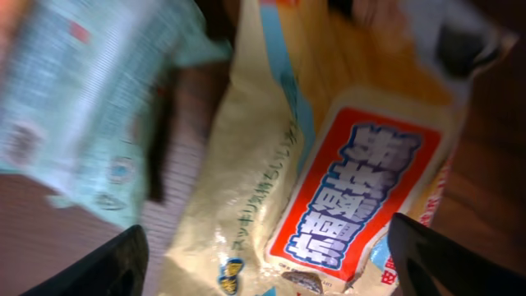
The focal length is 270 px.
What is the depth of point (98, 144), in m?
0.105
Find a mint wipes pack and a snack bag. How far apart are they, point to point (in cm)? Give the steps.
Mint wipes pack: at (97, 49), depth ~ 10.1 cm
Snack bag: at (342, 113), depth ~ 8.9 cm
Difference across the image ~ 9.3 cm
Depth difference = 10.1 - 8.9 = 1.2 cm
Straight-line distance = sqrt(difference across the image**2 + depth difference**2) = sqrt(9.3**2 + 1.2**2) = 9.4 cm
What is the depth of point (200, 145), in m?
0.144
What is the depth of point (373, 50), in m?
0.085
